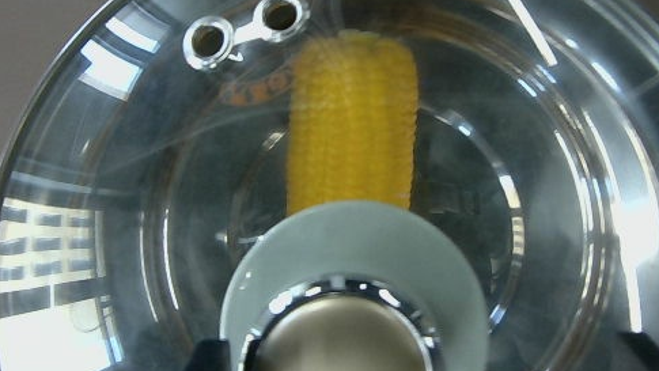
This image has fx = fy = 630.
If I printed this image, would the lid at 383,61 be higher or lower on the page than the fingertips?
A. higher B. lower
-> A.
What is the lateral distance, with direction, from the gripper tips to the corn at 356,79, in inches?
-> left: 0.7 in
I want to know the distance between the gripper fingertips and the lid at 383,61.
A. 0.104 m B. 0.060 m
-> A.
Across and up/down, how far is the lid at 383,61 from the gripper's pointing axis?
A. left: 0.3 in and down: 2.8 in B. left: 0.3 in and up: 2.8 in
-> B.
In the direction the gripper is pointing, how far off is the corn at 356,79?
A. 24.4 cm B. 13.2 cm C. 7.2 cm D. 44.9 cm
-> C.
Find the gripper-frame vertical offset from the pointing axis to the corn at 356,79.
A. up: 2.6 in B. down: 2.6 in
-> A.
